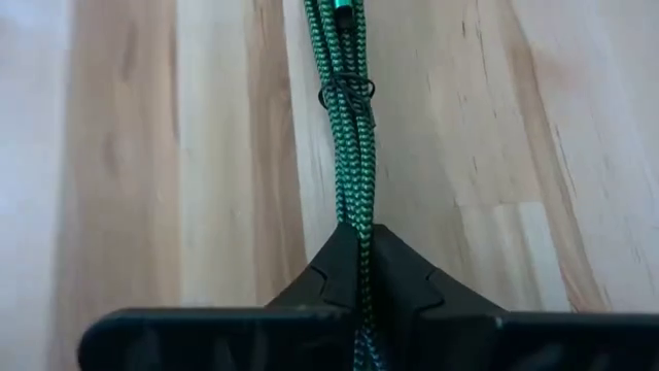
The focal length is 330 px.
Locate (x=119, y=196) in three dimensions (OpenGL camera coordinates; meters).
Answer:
(-0.077, -0.003, -0.120)

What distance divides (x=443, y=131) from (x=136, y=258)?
121 millimetres

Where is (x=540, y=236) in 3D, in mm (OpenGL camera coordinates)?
(75, -17, -119)

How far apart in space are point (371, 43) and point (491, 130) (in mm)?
59

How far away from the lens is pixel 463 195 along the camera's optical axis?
122 mm

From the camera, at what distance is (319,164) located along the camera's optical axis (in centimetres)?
12.4

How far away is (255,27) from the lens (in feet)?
0.449

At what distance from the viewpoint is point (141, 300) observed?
11.2 centimetres

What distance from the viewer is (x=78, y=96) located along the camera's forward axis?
0.423 feet

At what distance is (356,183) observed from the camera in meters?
0.106

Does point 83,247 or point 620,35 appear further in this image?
point 620,35

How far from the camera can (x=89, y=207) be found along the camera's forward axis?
11.9cm

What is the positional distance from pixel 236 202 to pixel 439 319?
0.289 ft

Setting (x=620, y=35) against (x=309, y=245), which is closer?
(x=309, y=245)

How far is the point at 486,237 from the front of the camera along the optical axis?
119 millimetres

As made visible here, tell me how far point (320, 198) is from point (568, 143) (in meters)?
0.098
